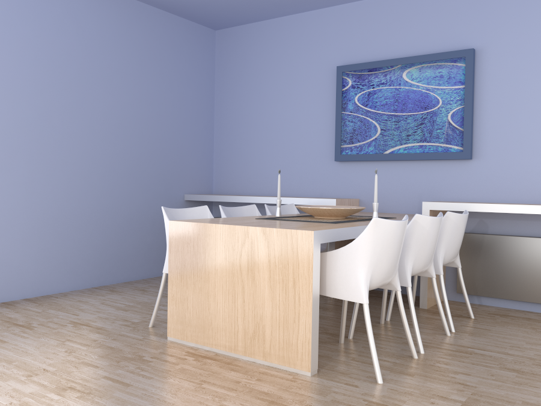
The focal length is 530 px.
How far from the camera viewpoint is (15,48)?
13.5ft

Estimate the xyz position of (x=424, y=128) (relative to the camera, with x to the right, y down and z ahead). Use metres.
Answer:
(1.33, -0.64, 4.59)

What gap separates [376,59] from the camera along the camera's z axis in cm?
491

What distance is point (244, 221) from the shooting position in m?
3.28

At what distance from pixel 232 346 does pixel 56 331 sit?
1216 millimetres

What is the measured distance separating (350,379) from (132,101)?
11.6ft

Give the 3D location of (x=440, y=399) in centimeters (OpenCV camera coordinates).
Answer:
(76, 87, 238)

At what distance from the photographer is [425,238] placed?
3163 mm

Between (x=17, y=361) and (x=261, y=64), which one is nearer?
(x=17, y=361)

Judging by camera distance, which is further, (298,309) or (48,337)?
(48,337)

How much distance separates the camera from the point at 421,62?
4603 millimetres

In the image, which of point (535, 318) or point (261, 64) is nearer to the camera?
point (535, 318)

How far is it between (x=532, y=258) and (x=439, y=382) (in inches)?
78.2

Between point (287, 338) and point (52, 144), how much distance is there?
9.20ft

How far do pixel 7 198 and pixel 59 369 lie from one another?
196cm

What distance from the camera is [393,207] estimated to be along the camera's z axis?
4.83m

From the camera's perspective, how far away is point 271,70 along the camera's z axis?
220 inches

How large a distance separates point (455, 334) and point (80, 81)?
3610 millimetres

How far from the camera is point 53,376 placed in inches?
100

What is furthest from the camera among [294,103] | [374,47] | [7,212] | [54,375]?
[294,103]

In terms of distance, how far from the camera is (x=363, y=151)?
16.2 ft

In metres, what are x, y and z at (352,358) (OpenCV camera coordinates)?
(0.45, 0.85, 2.93)

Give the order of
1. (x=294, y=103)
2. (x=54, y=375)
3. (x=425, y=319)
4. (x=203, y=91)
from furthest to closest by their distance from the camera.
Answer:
(x=203, y=91) → (x=294, y=103) → (x=425, y=319) → (x=54, y=375)
